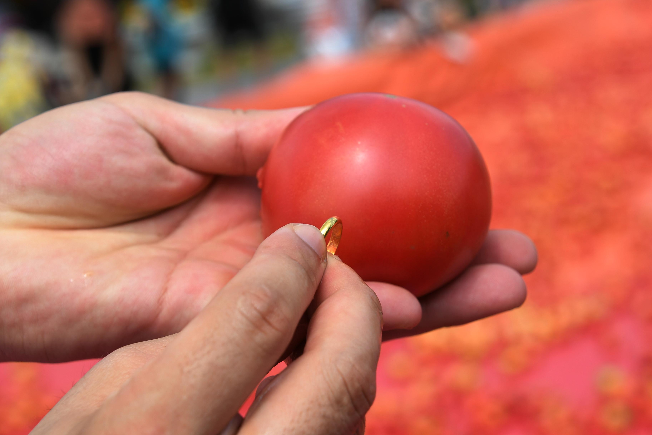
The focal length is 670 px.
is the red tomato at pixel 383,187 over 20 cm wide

No.

